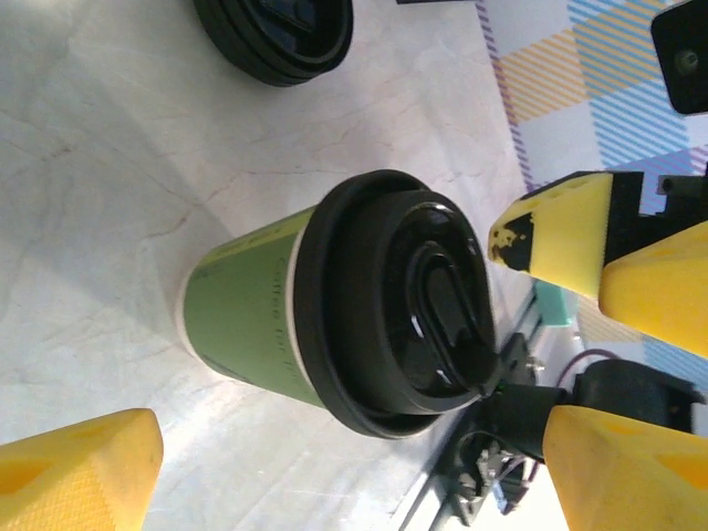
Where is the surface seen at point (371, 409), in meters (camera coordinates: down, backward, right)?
(0.042, -0.126, 0.007)

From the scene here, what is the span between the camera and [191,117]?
21.5 cm

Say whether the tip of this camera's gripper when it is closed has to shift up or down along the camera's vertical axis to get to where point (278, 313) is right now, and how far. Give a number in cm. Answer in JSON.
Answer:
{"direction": "up", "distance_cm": 2.1}

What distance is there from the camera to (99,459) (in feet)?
0.237

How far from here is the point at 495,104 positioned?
1.645 feet

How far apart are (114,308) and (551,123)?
0.566m

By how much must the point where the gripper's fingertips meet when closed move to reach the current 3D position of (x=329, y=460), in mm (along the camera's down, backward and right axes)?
(81, -166, -12)

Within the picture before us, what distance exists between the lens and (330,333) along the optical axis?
12.1 cm

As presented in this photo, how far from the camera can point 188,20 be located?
0.219 meters

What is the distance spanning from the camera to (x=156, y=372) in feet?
0.625

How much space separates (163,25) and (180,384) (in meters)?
0.171

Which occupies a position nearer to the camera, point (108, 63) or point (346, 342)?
point (346, 342)

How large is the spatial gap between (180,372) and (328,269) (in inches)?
4.49

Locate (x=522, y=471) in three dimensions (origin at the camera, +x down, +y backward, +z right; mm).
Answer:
(209, -440, 178)

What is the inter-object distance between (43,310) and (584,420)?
17.9cm

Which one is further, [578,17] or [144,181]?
[578,17]

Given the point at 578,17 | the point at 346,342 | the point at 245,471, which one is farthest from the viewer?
the point at 578,17

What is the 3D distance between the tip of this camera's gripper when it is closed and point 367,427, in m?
0.036

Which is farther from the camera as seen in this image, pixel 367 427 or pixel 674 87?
pixel 674 87

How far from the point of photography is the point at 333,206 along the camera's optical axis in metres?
0.126

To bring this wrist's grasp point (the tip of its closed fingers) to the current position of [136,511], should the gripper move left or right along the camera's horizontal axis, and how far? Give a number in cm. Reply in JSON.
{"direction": "left", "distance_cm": 4.2}

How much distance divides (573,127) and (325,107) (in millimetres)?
407

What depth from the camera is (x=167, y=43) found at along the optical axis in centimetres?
21.0

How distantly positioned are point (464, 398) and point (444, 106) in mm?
342

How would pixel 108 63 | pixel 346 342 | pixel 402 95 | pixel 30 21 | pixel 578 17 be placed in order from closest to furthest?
pixel 346 342 < pixel 30 21 < pixel 108 63 < pixel 402 95 < pixel 578 17

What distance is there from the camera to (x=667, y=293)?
10.8cm

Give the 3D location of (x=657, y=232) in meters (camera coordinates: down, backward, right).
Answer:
(-0.015, -0.192, 0.139)
